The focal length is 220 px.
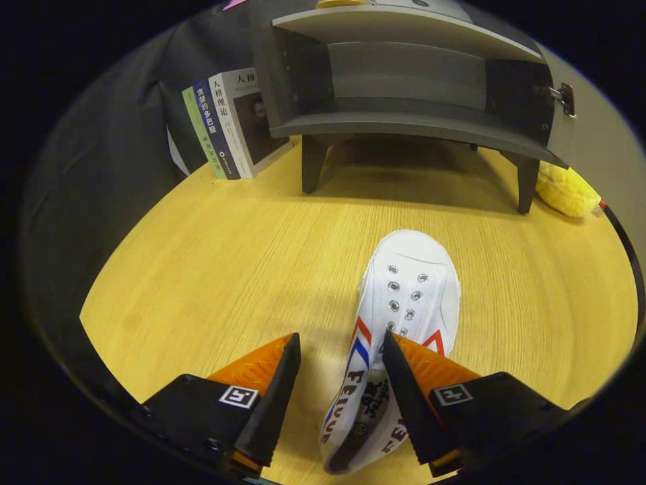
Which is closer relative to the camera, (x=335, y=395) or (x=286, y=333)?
(x=335, y=395)

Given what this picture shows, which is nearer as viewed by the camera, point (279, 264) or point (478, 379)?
point (478, 379)

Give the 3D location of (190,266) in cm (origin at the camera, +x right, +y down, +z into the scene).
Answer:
(-17.6, 3.4, 25.4)

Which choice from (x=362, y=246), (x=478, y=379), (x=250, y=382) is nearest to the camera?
(x=478, y=379)

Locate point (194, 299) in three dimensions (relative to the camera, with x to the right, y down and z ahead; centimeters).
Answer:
(-15.1, 7.3, 21.7)

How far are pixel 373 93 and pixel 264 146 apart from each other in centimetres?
25.3

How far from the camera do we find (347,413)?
0.313 ft

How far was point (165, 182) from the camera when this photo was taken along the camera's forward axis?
634mm

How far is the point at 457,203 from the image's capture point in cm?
25.2

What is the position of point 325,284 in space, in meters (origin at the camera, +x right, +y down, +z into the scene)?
(0.002, 0.046, 0.206)

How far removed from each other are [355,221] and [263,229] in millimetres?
117

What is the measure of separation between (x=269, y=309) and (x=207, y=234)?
174 millimetres

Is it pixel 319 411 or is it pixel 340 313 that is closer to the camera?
pixel 319 411

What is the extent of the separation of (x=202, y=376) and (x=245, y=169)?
36.6 cm

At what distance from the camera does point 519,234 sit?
0.643 feet

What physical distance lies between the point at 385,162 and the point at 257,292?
307 mm

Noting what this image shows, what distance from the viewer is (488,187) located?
0.27m

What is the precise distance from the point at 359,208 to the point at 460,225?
12.9 centimetres

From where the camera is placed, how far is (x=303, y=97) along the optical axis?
0.790ft

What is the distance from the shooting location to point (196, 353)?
17.0 centimetres

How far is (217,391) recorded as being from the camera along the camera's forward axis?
0.208 feet

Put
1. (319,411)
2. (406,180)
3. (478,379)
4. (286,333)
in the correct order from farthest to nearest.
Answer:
(406,180) > (286,333) > (319,411) > (478,379)

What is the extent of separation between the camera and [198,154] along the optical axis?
2.231ft
